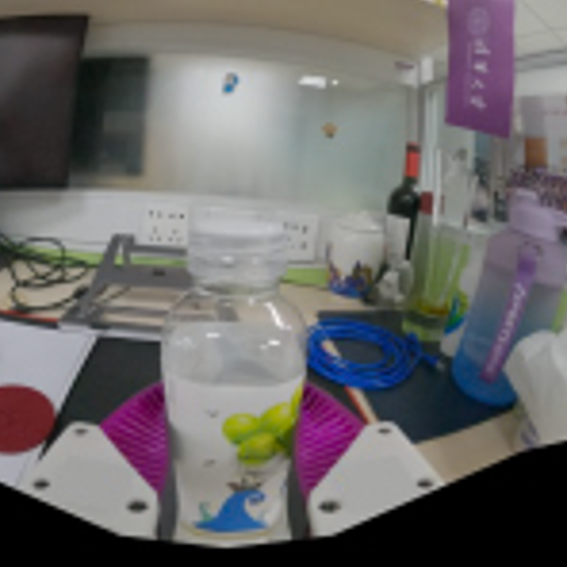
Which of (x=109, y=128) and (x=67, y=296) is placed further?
(x=109, y=128)

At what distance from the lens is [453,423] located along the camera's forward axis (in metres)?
0.280

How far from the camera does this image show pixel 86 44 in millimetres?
411

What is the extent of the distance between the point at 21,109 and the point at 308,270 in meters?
0.594

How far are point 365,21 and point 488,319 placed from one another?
464mm

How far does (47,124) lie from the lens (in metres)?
0.394

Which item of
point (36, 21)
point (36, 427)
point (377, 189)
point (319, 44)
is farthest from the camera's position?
point (377, 189)

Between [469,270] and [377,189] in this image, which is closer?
[469,270]

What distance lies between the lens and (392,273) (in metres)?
0.482

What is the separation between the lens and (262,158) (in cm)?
57.2

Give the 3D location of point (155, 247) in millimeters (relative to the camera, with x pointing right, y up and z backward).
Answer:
(-199, 55, -492)

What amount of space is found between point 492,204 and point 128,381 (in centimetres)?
52.1

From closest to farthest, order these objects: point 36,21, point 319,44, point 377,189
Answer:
1. point 36,21
2. point 319,44
3. point 377,189

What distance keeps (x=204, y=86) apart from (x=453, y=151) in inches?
18.23

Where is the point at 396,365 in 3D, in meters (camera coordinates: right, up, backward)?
(0.137, -0.100, -0.377)

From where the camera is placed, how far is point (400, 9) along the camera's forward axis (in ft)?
1.094

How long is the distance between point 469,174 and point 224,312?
0.437 metres

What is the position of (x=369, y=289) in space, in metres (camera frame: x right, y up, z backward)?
(0.149, -0.012, -0.563)

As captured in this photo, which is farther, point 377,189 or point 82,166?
point 377,189

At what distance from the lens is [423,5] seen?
0.999 ft

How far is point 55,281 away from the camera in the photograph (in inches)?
17.51

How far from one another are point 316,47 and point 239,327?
0.601m

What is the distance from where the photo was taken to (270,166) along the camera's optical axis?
1.899 feet
